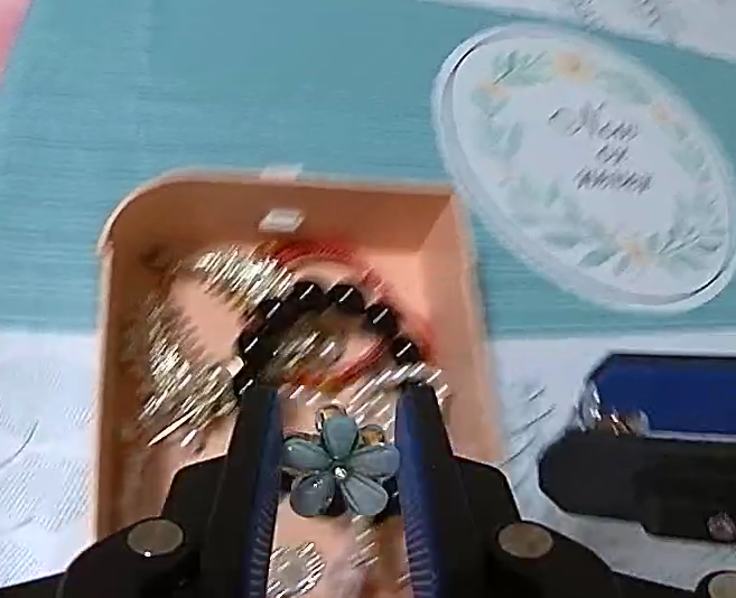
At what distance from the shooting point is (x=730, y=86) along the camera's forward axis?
45.6cm

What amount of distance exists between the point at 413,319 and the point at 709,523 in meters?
0.189

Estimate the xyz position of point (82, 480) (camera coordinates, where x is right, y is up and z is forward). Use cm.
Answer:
(-10.1, -6.7, 22.7)

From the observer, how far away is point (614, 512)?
4.86 inches

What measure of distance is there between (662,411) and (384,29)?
30.1cm

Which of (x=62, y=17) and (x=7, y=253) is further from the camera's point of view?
(x=62, y=17)

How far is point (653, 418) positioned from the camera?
14.6cm

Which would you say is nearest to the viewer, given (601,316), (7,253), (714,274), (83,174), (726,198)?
(7,253)

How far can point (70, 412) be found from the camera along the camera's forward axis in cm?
23.7

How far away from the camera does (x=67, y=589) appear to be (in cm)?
7.0

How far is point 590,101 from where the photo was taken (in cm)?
39.6

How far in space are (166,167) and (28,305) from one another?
0.090 m

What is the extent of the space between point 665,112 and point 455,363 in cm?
26.8

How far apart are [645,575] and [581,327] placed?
11.8cm

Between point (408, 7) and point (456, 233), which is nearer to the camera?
point (456, 233)

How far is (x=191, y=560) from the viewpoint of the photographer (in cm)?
7.9

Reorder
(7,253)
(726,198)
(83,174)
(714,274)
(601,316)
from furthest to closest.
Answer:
(726,198)
(714,274)
(601,316)
(83,174)
(7,253)

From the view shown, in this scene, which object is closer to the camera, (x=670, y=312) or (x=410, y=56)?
(x=670, y=312)

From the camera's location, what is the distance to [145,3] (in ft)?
1.128

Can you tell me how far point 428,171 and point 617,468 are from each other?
0.234m

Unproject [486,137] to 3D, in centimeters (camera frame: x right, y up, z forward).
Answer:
(6.4, 8.5, 35.6)

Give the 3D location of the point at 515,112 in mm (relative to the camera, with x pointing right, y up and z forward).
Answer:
(84, 103, 371)

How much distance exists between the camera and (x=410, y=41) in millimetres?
379
